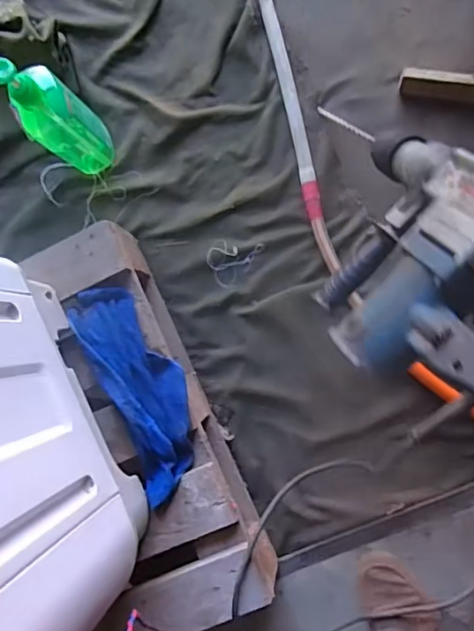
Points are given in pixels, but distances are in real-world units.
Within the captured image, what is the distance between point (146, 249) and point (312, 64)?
0.375 meters

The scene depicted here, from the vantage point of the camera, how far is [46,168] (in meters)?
0.878

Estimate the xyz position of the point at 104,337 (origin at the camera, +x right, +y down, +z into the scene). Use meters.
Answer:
(-0.178, 0.030, 0.724)

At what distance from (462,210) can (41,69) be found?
555 mm

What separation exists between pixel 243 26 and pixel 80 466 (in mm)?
680

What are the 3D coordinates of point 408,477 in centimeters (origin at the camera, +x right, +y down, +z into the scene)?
(25.3, 23.9, 80.4)

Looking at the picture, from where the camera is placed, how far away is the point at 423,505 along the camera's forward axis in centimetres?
79.5

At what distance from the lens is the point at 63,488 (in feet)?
1.745

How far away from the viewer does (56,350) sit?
61.2 centimetres

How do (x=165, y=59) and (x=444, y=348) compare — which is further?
(x=165, y=59)

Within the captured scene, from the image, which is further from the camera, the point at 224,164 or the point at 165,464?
the point at 224,164

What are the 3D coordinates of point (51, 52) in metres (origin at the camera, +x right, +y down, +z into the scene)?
(-0.282, -0.399, 0.832)

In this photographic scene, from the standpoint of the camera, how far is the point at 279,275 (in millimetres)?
835

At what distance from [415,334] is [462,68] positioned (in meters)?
0.536

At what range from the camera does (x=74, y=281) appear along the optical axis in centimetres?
74.5

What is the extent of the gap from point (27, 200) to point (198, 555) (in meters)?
0.611

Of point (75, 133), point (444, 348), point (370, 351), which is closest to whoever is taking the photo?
point (444, 348)

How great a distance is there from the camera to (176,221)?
0.865 metres

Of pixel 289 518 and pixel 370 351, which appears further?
pixel 289 518

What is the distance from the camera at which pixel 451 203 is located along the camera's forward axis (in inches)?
21.16

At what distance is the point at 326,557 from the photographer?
0.823m

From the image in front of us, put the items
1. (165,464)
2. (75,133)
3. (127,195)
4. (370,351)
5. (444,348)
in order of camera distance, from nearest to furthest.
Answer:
(444,348), (370,351), (165,464), (75,133), (127,195)

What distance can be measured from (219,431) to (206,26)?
0.626m
